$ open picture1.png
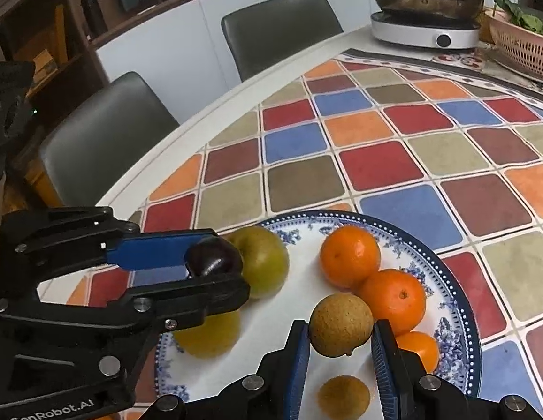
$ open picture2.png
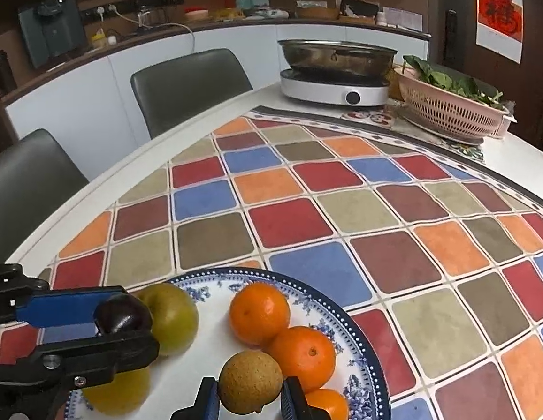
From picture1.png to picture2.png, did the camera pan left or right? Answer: right
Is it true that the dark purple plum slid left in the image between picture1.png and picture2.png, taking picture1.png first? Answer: yes
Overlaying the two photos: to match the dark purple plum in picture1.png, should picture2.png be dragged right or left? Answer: right
